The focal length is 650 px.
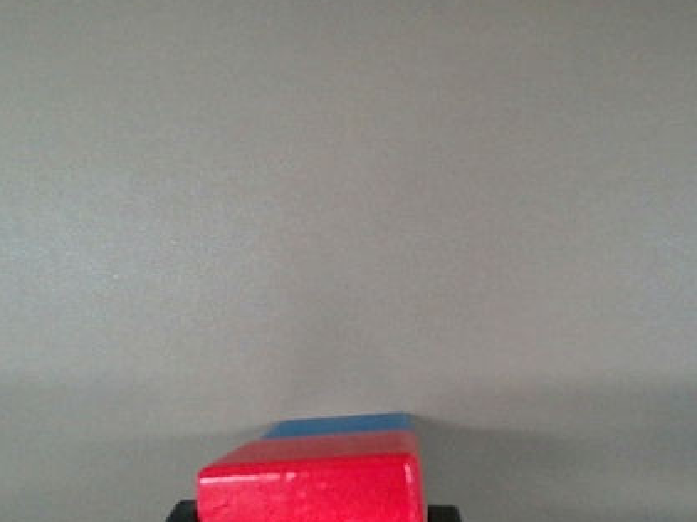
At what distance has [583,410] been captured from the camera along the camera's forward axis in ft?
0.749

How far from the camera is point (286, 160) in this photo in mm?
246

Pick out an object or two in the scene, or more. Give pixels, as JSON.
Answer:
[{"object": "thin blue strip", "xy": [346, 428]}]

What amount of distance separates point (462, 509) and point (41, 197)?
0.646 ft

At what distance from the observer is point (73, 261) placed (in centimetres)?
24.9

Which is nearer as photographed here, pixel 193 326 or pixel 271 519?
pixel 271 519

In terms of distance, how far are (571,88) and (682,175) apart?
0.167 ft

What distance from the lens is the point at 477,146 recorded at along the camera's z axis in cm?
24.0

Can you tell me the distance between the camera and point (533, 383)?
23.1 centimetres

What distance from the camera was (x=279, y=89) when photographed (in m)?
0.248

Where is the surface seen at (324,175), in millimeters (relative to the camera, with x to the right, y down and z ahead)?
(-9, -31, 244)

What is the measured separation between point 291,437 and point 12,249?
0.452ft

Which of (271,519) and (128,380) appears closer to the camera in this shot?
(271,519)

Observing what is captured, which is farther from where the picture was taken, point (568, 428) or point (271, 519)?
point (568, 428)

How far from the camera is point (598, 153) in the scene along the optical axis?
23.6 centimetres

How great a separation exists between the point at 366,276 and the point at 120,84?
11.9cm

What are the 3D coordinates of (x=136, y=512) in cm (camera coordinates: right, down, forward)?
(-7.9, 9.4, 23.8)

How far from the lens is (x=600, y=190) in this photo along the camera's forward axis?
235 mm
